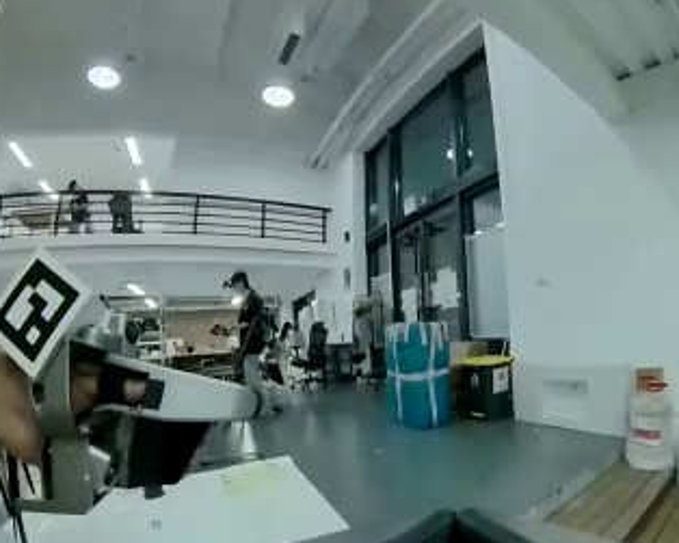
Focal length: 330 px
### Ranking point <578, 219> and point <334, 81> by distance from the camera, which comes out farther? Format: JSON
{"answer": "point <334, 81>"}

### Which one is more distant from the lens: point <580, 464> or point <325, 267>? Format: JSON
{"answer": "point <325, 267>"}

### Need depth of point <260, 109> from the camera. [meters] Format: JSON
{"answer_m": 6.81}

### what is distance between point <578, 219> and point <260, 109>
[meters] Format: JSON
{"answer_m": 6.44}

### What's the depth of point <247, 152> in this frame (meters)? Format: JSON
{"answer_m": 7.09}

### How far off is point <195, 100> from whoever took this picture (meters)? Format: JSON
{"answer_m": 6.45}

